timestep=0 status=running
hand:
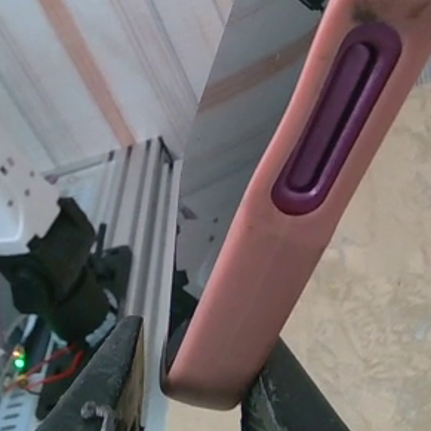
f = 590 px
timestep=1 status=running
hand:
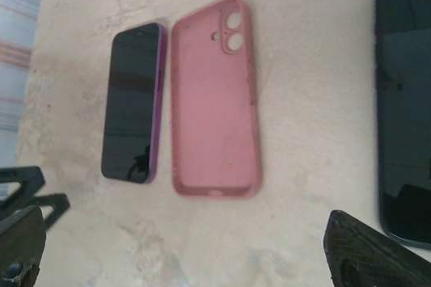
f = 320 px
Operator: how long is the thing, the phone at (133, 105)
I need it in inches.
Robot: 5.7
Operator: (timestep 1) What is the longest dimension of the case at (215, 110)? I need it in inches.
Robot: 6.0
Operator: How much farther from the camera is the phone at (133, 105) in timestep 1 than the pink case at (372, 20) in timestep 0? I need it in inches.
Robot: 9.2
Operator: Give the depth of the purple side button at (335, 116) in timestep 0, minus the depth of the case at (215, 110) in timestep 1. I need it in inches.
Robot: -7.1
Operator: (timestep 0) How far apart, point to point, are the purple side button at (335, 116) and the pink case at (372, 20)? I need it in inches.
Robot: 0.4
